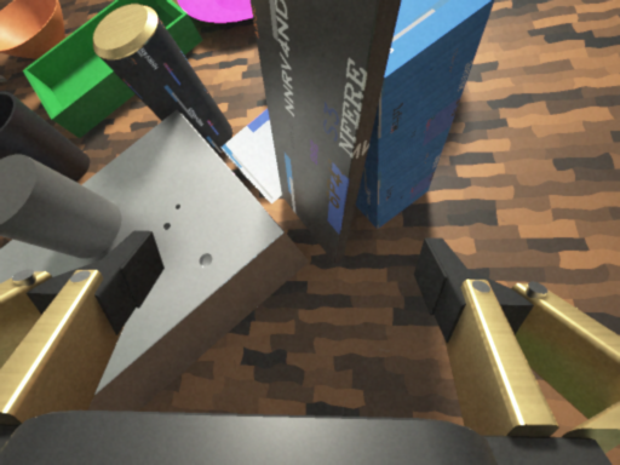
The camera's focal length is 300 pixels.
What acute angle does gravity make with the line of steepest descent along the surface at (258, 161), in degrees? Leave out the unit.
65
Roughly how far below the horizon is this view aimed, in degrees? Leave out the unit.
67
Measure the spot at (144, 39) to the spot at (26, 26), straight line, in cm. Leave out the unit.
46
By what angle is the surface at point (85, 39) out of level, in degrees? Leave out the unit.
90
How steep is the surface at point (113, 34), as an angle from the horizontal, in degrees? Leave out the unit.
0
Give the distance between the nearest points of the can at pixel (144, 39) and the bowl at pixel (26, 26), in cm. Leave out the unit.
29
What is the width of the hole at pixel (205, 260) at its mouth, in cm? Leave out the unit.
1
